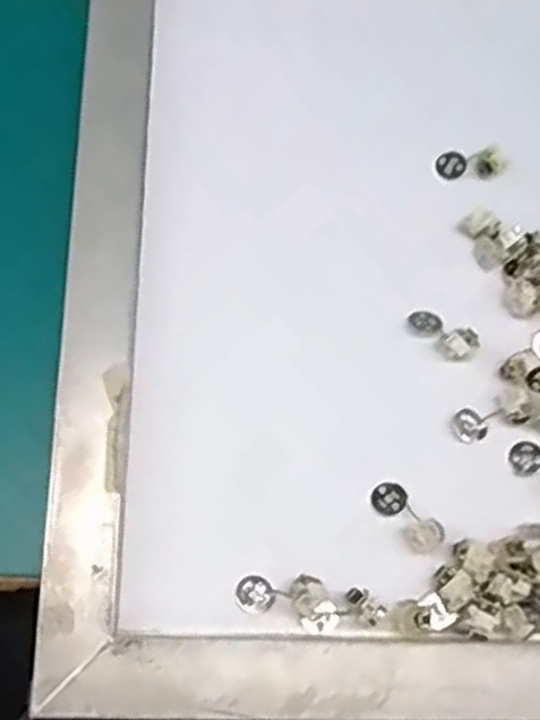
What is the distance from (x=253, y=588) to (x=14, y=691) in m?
0.27

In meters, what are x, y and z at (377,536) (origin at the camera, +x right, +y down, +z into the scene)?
(0.051, 0.084, 0.374)

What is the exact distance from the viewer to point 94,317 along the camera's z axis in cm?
33.6

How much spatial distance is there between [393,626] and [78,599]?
0.422ft

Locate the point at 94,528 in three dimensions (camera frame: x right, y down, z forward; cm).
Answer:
(-7.0, 6.7, 30.6)

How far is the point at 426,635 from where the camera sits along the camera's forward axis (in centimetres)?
31.6

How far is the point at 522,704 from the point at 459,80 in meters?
0.33

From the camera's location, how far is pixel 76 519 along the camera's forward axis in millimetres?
307

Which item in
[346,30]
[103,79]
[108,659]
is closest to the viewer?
[108,659]

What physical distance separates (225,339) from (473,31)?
0.752 feet

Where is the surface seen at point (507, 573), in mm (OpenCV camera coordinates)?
(98, 89, 327)

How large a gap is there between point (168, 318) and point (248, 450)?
0.08 m

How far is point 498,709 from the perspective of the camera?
304 mm

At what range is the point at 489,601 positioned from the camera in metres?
0.32

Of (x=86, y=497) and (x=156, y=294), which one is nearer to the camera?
(x=86, y=497)

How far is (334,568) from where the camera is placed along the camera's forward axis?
37.2 centimetres

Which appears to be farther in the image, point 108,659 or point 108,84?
point 108,84

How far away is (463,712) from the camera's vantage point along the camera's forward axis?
303mm

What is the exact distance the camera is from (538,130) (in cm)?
46.6

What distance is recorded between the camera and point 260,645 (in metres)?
0.30

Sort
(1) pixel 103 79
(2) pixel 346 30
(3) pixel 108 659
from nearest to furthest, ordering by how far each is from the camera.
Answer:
1. (3) pixel 108 659
2. (1) pixel 103 79
3. (2) pixel 346 30

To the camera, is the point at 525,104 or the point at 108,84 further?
the point at 525,104
